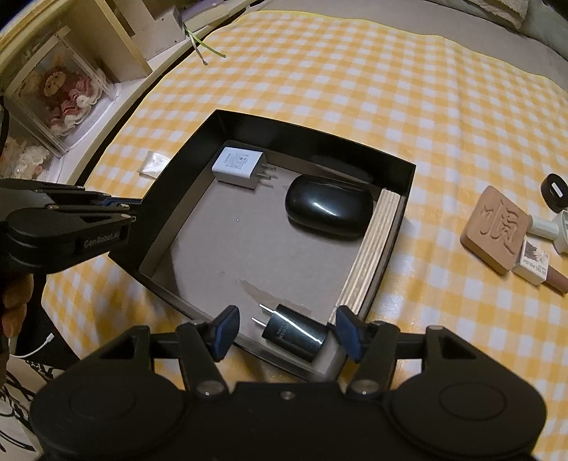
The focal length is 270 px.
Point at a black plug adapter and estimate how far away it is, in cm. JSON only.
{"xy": [295, 335], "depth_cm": 18.1}
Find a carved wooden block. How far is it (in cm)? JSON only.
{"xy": [495, 229], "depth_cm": 20.2}
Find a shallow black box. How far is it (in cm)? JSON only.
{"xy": [408, 177], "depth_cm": 19.5}
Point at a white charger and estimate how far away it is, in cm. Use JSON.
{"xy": [240, 167], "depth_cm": 25.8}
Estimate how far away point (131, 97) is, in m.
0.374
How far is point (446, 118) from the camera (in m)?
0.281
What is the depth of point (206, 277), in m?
0.242
